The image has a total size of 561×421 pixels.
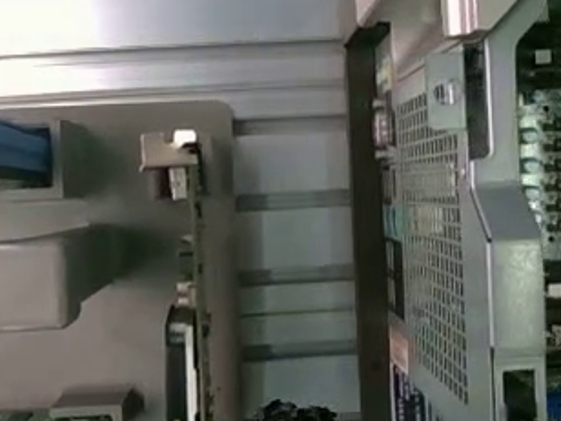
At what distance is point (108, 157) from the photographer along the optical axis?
1.208ft

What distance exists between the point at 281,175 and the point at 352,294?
0.073 metres

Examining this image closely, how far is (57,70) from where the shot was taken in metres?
0.372

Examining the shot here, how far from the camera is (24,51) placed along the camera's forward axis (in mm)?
371

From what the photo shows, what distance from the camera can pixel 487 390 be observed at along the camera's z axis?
22.1 centimetres

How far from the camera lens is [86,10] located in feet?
1.219

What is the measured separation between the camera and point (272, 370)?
1.252 feet

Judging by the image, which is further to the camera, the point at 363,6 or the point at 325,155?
the point at 325,155

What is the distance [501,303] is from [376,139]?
156mm

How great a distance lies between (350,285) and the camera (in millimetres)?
382

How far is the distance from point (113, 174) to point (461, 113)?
7.91 inches

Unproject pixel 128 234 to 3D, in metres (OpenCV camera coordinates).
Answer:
(-0.079, 0.012, 0.369)

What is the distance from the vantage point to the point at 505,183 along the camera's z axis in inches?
8.98

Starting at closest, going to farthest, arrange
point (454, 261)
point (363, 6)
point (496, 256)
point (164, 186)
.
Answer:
point (496, 256) < point (454, 261) < point (363, 6) < point (164, 186)

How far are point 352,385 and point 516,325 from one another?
7.13 inches

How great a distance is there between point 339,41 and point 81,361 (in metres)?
0.215

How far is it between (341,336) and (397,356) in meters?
0.044

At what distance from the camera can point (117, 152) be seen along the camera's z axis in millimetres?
368

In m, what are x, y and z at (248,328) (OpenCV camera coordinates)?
(-0.017, 0.063, 0.381)

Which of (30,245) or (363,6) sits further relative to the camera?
(363,6)

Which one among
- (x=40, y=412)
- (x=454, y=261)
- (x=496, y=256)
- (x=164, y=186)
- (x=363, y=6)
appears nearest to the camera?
(x=496, y=256)

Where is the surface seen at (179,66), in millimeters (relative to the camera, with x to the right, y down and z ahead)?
(-53, -75, 375)

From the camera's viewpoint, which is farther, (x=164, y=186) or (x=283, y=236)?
(x=283, y=236)
